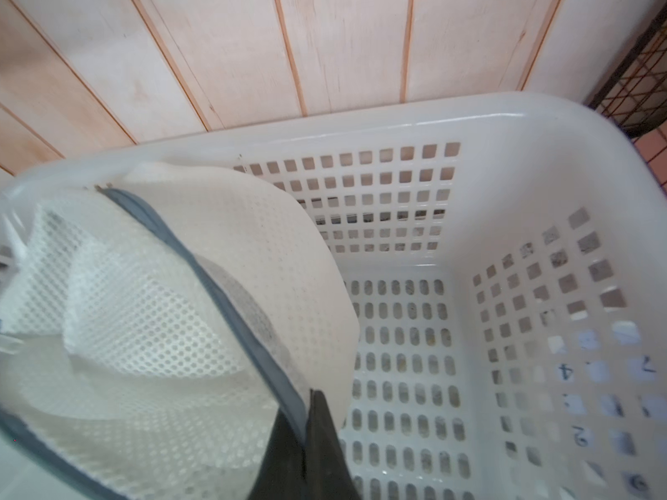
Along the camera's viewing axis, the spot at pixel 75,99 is 7.5 in out.
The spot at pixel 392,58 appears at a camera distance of 7.0 in.
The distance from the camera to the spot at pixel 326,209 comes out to 7.4 in.
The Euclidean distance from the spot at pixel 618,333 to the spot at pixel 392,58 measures 6.6 in.
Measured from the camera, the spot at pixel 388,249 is 8.3 in away.
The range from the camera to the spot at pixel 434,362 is 7.3 in.
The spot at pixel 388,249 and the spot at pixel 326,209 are 2.2 in apart.
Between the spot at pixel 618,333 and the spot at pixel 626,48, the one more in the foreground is the spot at pixel 618,333.
